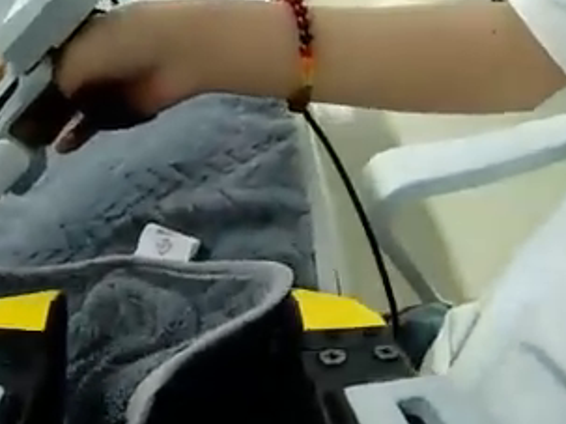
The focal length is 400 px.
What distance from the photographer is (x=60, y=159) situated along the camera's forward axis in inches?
12.70

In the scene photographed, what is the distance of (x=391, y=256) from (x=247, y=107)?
222 millimetres

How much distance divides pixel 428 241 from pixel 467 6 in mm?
1057

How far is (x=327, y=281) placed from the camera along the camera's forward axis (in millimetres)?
158

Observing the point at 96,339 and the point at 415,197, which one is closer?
the point at 96,339

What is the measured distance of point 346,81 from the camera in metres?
0.217

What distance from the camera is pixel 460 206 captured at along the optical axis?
124.5 centimetres

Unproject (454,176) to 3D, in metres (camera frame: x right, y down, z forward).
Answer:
(0.158, -0.023, 0.336)

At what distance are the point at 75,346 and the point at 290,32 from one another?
0.605 ft

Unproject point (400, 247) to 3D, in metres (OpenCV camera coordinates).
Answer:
(0.122, 0.040, 0.393)

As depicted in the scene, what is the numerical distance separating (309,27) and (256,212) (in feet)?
0.335

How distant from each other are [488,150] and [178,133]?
0.926 ft

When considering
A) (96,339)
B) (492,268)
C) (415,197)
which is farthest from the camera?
(492,268)

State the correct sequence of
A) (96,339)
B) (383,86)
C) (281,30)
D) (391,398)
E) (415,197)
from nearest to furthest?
(391,398) → (96,339) → (281,30) → (383,86) → (415,197)

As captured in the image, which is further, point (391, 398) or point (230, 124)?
point (230, 124)

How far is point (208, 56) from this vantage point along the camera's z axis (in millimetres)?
192

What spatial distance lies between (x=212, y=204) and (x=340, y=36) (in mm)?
117

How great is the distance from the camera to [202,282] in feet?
0.527

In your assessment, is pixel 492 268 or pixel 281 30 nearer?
pixel 281 30

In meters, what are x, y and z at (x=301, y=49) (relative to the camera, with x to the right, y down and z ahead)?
(0.013, -0.085, 0.201)

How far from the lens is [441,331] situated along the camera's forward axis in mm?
277

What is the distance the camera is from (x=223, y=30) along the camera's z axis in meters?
0.187

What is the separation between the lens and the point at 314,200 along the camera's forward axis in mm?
196
